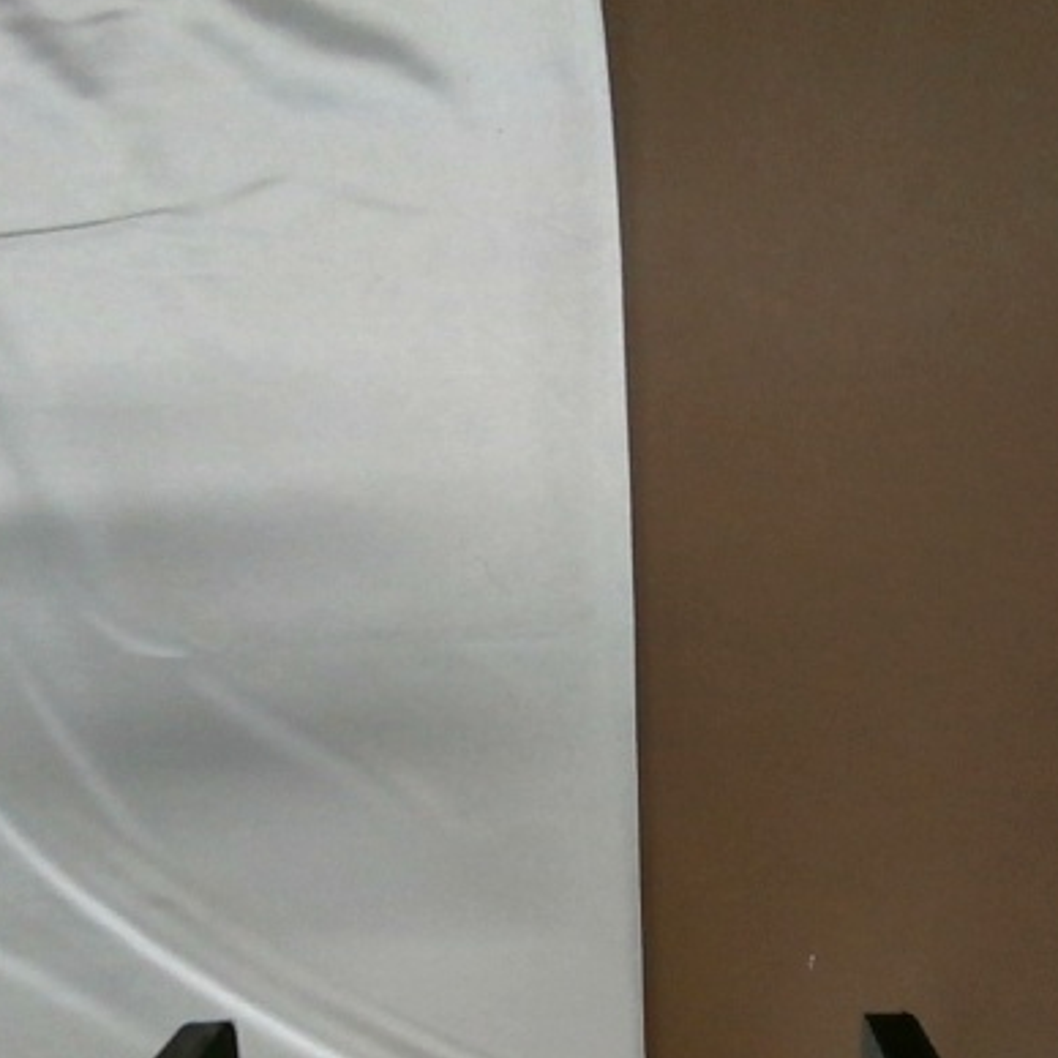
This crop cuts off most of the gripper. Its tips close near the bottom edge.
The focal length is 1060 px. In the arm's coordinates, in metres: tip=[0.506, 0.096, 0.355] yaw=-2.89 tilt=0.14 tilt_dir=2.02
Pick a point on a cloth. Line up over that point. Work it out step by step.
Cloth: at (156, 672)
Where the gripper would land: (574, 587)
Gap right in the picture ≈ -0.205 m
Gap up in the picture ≈ -0.038 m
Picture right, in the arm's axes = (cos(yaw), sin(yaw)) = (cos(-2.89), sin(-2.89)) = (-0.969, -0.249)
Picture up, in the arm's axes = (-sin(yaw), cos(yaw)) = (0.249, -0.969)
Move = gap right × picture right + gap up × picture up = -0.205 × (-0.969, -0.249) + (-0.038) × (0.249, -0.969) = (0.189, 0.088) m
Goal = tip + move = (0.506, 0.096) + (0.189, 0.088) = (0.695, 0.184) m
Length of the move = √(0.189² + 0.088²) = 0.208 m
Already lined up (within 0.02 m)? 0.208 ≥ 0.02, so no
